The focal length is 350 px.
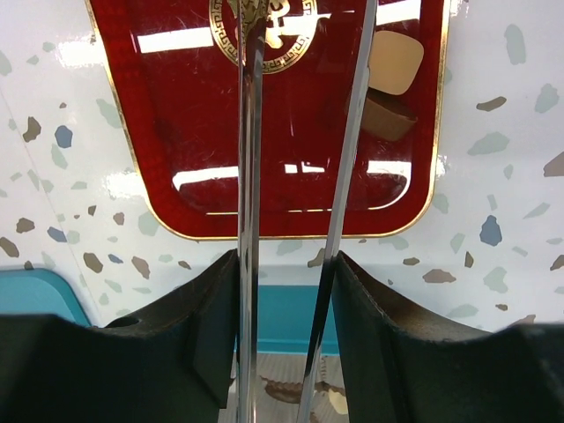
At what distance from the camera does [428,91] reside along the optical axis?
169 mm

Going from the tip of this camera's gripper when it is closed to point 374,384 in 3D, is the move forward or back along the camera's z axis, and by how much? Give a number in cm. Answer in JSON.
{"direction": "back", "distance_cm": 7.6}

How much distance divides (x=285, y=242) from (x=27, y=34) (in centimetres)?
19.5

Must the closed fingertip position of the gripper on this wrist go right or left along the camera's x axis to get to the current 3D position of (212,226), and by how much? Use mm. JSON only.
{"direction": "left", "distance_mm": 48}

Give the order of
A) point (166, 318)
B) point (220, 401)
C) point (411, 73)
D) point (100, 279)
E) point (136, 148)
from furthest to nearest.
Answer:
point (100, 279) → point (136, 148) → point (411, 73) → point (220, 401) → point (166, 318)

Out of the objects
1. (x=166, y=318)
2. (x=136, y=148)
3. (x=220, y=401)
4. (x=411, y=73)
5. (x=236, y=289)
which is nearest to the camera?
(x=166, y=318)

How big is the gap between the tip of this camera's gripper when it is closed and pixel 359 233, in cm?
6.9

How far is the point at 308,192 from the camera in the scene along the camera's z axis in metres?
0.215

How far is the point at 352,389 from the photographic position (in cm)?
9.9

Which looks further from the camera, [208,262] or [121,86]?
[208,262]

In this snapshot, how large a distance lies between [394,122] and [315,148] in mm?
50

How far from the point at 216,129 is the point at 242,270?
0.102 metres

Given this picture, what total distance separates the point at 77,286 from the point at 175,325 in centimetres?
26.5

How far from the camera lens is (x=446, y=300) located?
240mm

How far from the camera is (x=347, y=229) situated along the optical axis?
206mm

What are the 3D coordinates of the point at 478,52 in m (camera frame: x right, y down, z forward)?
(0.094, -0.082, 0.170)

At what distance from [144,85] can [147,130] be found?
0.026m

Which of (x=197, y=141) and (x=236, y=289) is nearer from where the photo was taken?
(x=236, y=289)

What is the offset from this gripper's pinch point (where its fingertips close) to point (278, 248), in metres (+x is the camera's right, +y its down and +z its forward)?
(-0.006, 0.003, 0.089)

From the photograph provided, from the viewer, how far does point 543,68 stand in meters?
0.170

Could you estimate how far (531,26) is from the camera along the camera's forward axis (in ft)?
0.534

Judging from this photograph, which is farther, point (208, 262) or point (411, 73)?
point (208, 262)

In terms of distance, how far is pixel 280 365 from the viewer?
0.857 ft

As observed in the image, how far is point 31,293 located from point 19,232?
0.055 meters

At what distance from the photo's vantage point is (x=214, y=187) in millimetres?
222

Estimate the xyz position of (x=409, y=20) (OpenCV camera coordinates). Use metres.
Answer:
(0.058, -0.095, 0.166)

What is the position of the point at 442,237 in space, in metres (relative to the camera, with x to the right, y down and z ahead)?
(0.097, 0.013, 0.219)
